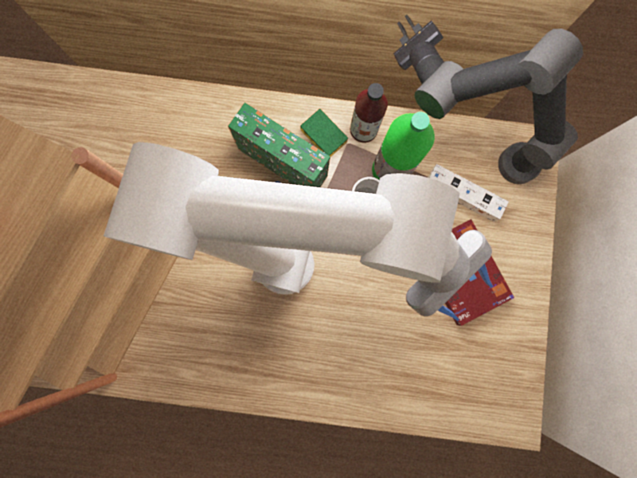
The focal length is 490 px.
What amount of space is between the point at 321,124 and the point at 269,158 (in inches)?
6.66

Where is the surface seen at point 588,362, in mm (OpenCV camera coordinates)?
(626, 286, 1136)

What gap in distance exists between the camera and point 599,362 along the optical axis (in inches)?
42.93

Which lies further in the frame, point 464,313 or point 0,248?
point 464,313

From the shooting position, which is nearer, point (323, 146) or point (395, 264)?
point (395, 264)

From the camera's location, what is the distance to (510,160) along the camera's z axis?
110.8 centimetres

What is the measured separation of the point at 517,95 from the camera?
2123 millimetres

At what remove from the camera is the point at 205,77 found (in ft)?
5.762

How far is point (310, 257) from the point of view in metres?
1.073

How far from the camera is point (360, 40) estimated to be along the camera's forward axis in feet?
4.535

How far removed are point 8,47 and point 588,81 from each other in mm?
2526

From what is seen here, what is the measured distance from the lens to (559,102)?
33.86 inches

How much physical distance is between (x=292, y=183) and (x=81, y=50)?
106.2 cm

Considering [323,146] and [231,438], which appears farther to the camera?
[231,438]

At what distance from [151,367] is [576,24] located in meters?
2.240

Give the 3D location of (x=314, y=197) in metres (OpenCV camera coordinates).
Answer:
(-0.005, -0.047, 0.545)

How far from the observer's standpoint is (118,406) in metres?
1.930
